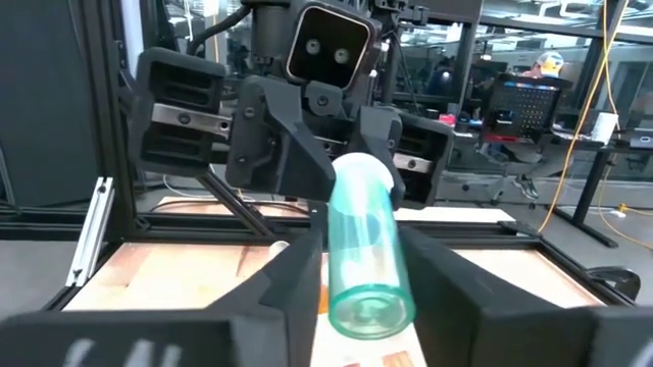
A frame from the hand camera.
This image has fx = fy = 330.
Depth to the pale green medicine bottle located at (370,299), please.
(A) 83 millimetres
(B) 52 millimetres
(A) 83 millimetres
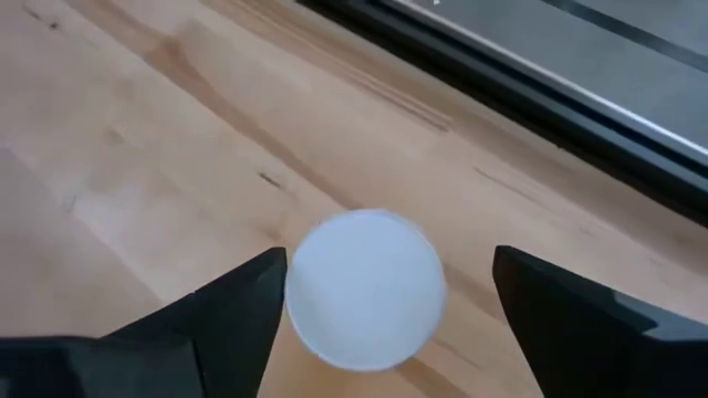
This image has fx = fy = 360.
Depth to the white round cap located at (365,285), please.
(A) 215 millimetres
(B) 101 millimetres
(B) 101 millimetres
